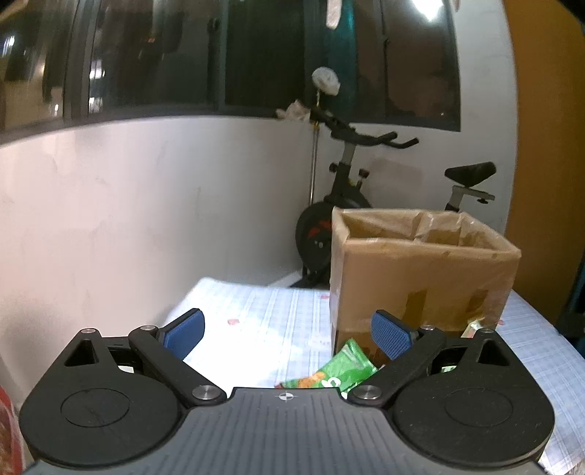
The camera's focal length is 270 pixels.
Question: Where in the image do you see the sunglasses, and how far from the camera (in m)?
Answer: No sunglasses in view, so I can't say.

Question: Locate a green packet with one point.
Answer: (340, 369)

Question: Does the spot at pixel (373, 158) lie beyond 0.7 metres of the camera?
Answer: yes

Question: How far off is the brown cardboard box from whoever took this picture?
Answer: Maybe 0.317 metres.

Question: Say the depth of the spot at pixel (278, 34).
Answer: Looks like 1.423 metres.

